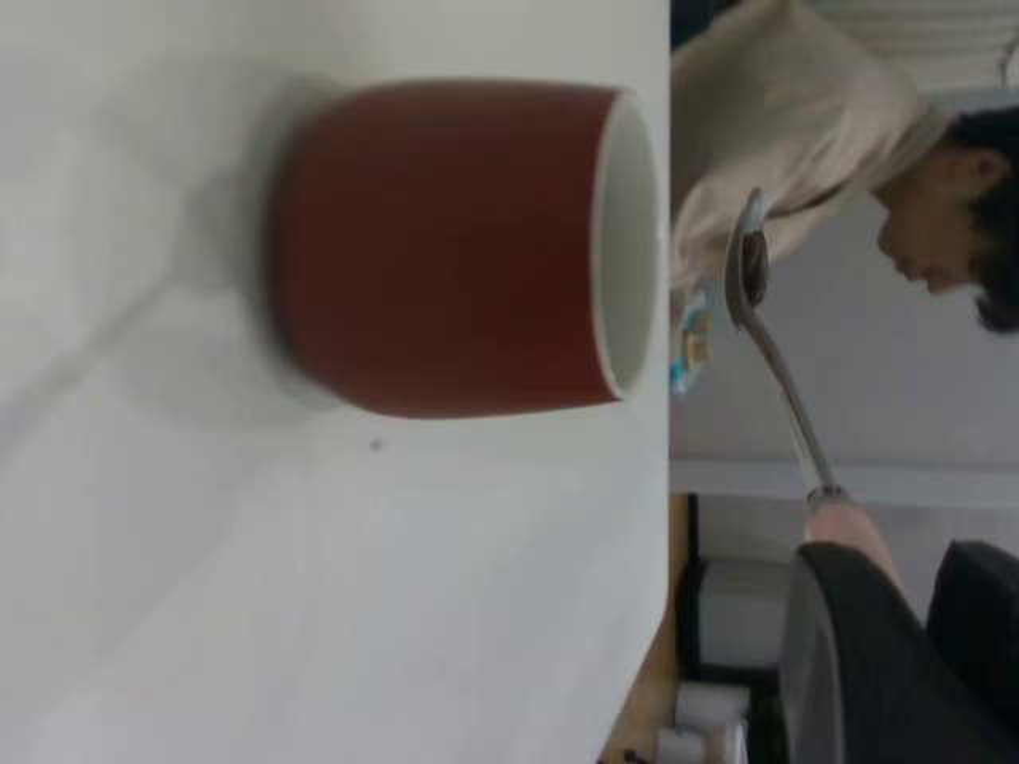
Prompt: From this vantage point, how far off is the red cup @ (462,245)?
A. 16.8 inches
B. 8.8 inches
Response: B

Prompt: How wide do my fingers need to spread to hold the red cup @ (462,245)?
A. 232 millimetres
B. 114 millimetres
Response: B

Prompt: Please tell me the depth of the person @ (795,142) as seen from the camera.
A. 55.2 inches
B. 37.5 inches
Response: B

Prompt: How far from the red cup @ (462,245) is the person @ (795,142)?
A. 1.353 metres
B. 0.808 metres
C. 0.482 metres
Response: B

